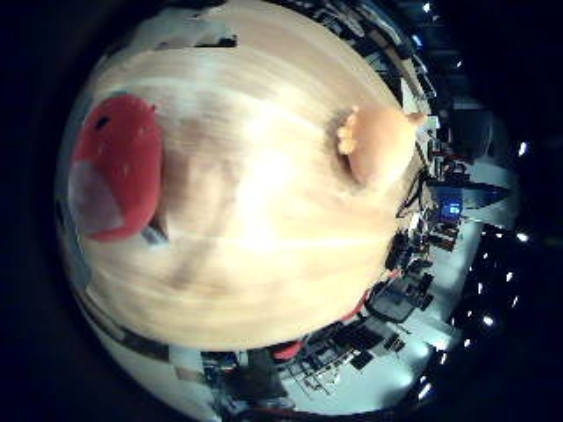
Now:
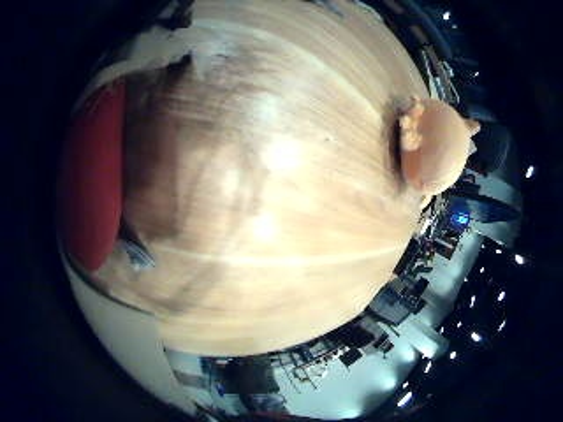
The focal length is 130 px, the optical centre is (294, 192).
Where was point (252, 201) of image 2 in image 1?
[229, 199]
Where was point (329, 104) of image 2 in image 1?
[276, 132]
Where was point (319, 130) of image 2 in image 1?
[270, 151]
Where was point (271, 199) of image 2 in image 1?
[241, 198]
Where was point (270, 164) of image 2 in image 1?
[238, 176]
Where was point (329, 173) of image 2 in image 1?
[281, 178]
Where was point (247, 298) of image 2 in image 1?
[232, 277]
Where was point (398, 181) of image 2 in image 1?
[351, 180]
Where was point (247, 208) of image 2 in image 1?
[226, 204]
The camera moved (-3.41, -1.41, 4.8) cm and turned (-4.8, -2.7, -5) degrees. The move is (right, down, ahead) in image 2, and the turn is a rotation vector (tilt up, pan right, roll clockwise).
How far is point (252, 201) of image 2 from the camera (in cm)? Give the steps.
Same point in image 1: (229, 199)
Lens distortion: small
Corrected for the turn = (229, 199) rotated by (4.8, 2.7, 5) degrees = (237, 183)
Parallax in y = 183 − 201 = -18 px
Pixels from centre = 183 − 192 = -9 px
Depth = (focal length × move down − pixels from centre × move ahead) / parallax = (130 × (-1.41) − (-9) × 4.8) / (-18) = (-183.3 − (-43.2)) / (-18) = -140.1 / (-18) = 7.8 cm
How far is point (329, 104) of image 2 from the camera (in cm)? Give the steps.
Same point in image 1: (276, 132)
Lens distortion: too large to triangulate
Depth ≈ 8.4 cm
